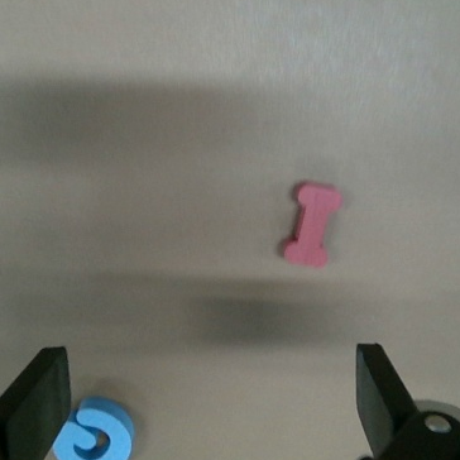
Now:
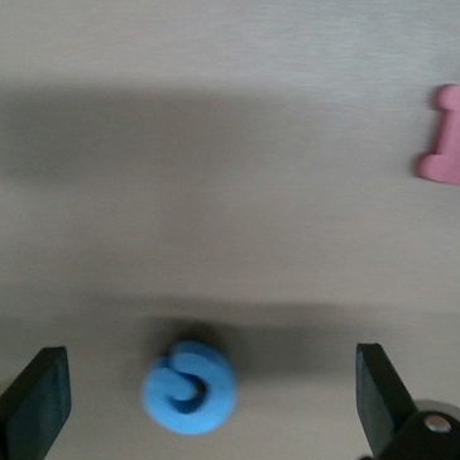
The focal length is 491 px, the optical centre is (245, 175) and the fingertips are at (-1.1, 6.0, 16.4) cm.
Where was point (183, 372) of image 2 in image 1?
[87, 425]
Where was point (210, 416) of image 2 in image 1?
out of view
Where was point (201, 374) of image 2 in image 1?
[102, 427]
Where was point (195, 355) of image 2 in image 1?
[97, 411]
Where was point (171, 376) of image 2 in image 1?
[77, 428]
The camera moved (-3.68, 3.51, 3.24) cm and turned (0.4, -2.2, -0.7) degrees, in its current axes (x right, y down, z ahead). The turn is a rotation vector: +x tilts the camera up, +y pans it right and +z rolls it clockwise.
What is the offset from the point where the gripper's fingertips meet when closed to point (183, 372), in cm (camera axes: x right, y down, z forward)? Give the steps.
Match in image 1: (87, 425)
Lens distortion: small
With the camera's turn undone = (87, 425) rotated by (-0.4, 2.2, 0.7) degrees = (104, 425)
Disparity in x = 104 - 183 = -79 px
Pixels from centre = 104 - 245 = -141 px
Depth = (focal length * move right - pixels from centre * move ahead) / disparity = (491 * (-3.68) - (-141) * 3.24) / (-79) = (-1806.88 - (-456.84)) / (-79) = -1350.04 / (-79) = 17.1 cm
Right of the camera = (x - centre x) * depth / focal length = (183 - 245) * 17.1 / 491 = -2.2 cm
Down from the camera = (y - centre y) * depth / focal length = (372 - 175) * 17.1 / 491 = 6.9 cm
From the fingertips = (right, down, depth) - fingertips = (-2.2, 6.9, 17.1) - (-1.1, 6.0, 16.4) = (-1.1, 0.9, 0.7) cm
Between the fingers? maybe
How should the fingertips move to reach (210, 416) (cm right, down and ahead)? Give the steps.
Match in image 1: out of view, so can't triangulate
Depth: about 16.9 cm
Right of the camera = (x - centre x) * depth / focal length = (210 - 245) * 16.9 / 491 = -1.2 cm
Down from the camera = (y - centre y) * depth / focal length = (416 - 175) * 16.9 / 491 = 8.3 cm
From the fingertips = (right, down, depth) - fingertips = (-1.2, 8.3, 16.9) - (-1.1, 6.0, 16.4) = (-0.1, 2.3, 0.5) cm
Between the fingers? no
